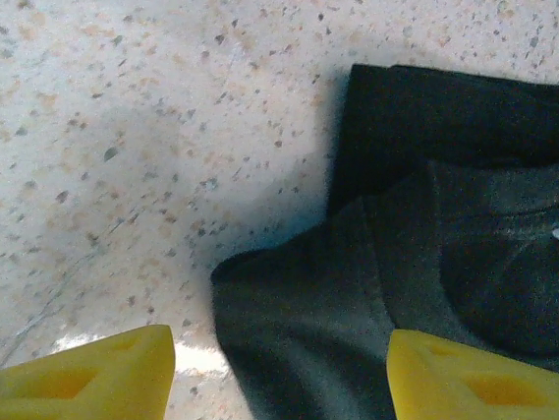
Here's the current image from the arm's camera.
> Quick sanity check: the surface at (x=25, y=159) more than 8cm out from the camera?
yes
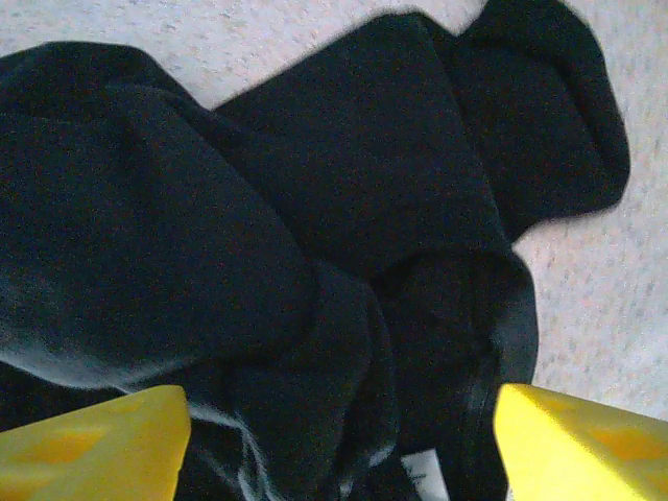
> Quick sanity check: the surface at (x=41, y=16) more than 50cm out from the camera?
no
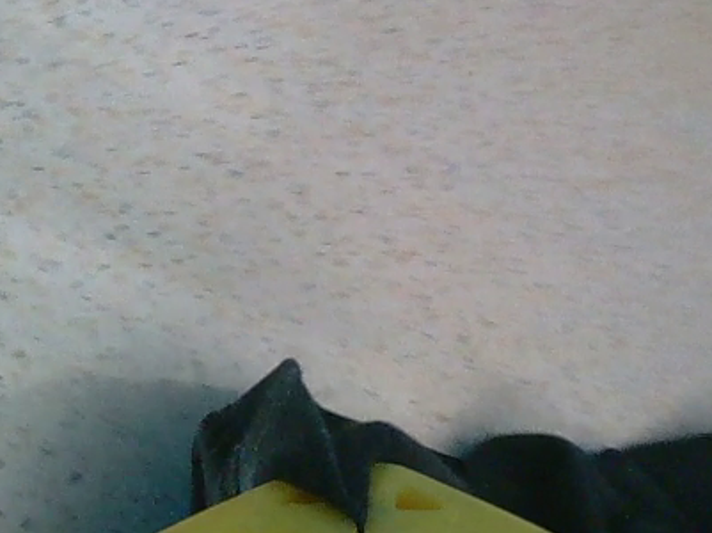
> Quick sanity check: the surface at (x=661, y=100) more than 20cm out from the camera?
yes
